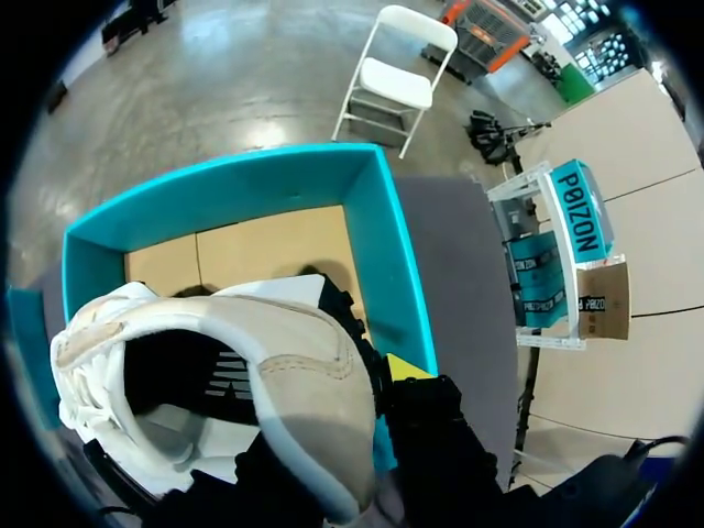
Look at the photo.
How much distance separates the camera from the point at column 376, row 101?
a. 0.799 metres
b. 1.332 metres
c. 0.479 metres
b. 1.332 metres
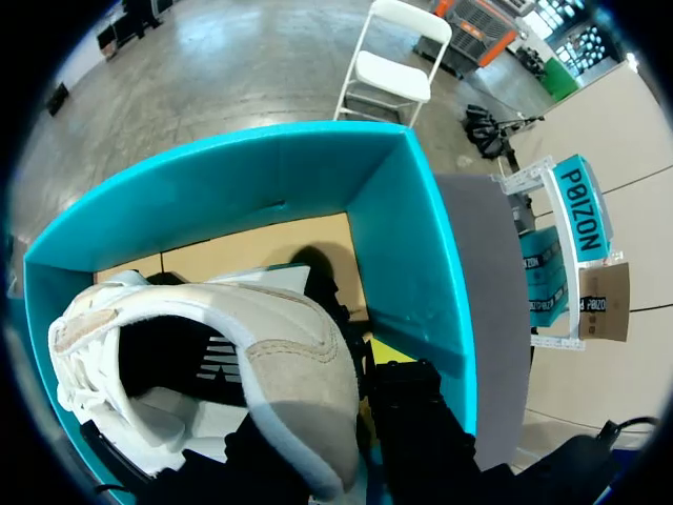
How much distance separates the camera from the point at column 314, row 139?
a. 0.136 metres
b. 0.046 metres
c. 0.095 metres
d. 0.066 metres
c. 0.095 metres
